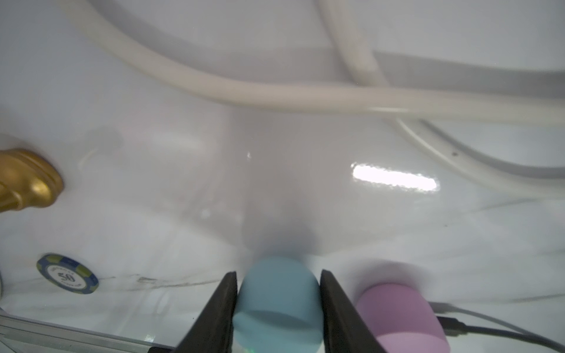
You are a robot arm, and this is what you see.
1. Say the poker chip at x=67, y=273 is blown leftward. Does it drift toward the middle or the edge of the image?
The edge.
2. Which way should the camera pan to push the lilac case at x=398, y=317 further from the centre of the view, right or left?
Left.
